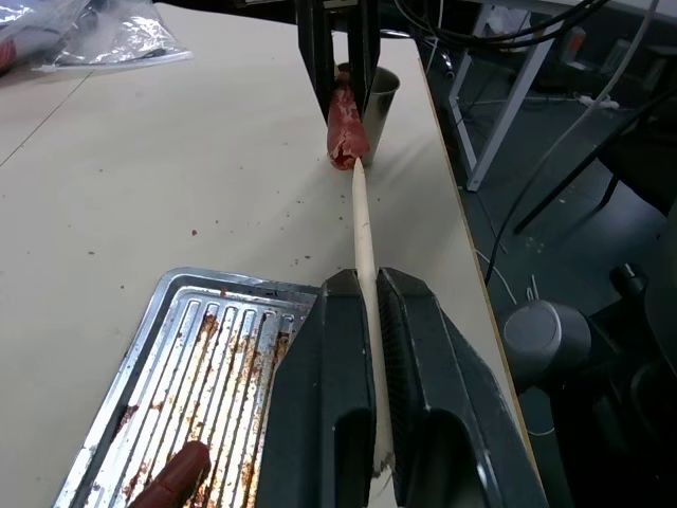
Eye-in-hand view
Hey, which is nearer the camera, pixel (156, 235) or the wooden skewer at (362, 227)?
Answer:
The wooden skewer at (362, 227)
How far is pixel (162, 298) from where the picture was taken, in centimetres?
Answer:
26 cm
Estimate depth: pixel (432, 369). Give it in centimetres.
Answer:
6 cm
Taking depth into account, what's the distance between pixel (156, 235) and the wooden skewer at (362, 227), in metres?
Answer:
0.23 m
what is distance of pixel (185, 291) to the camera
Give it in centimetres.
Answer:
27 cm
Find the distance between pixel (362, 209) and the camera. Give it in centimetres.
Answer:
13 cm
